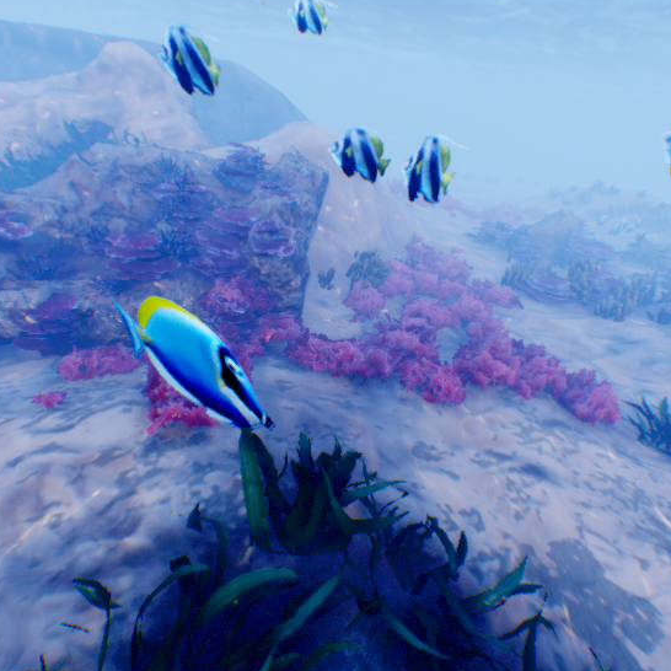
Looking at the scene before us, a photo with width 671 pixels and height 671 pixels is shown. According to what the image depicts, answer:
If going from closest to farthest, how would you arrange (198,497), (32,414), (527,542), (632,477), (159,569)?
(159,569) → (198,497) → (527,542) → (32,414) → (632,477)

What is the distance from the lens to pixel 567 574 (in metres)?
4.21

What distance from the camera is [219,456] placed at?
13.7 feet

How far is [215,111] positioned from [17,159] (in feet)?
35.4

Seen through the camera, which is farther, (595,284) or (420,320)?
(595,284)

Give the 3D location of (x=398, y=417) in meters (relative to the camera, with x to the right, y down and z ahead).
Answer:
(0.92, 1.18, 5.83)

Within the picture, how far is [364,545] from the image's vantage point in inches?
144

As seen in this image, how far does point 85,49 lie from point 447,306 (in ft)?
67.6

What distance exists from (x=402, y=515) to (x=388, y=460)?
1.85 metres

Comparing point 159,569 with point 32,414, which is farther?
point 32,414

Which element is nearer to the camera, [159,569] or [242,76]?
[159,569]

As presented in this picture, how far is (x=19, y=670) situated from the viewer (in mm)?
2539

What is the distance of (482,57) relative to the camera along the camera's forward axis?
45020mm

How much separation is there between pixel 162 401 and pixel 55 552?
188 cm

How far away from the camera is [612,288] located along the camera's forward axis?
13279 millimetres

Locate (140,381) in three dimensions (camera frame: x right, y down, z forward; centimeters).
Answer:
(-291, 68, 585)

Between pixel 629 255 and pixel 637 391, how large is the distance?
1251cm

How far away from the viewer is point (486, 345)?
7468mm

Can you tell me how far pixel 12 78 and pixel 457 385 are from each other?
74.3ft

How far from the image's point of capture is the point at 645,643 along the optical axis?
12.5ft

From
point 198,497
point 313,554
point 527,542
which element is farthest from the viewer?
point 527,542

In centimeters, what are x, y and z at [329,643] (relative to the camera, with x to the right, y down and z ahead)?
(-4, 187, 248)

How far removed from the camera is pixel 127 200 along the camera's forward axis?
8.75m
